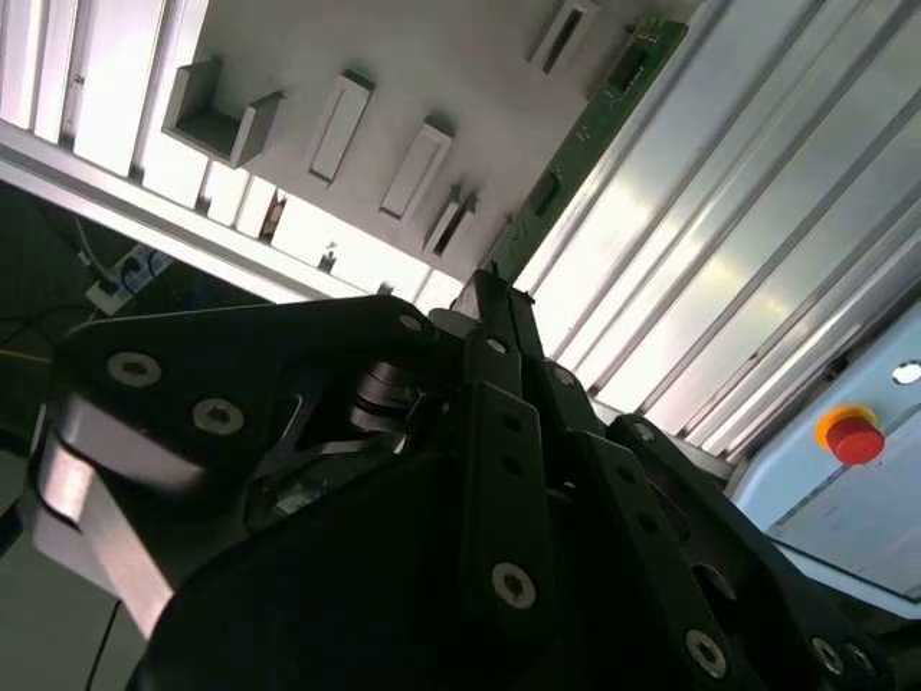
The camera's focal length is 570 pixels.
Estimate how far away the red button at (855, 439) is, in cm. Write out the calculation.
Physical size ≈ 2.8 cm
Opposite edges: (837, 458), (871, 424)
Apparent size = √((871 − 837)² + (458 − 424)²) = 48 px
Depth = focal length × physical size / apparent size = 570 × 2.8 / 48 = 33.2 cm
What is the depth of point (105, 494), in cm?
7.1
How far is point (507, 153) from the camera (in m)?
0.309
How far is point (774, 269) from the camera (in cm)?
34.5
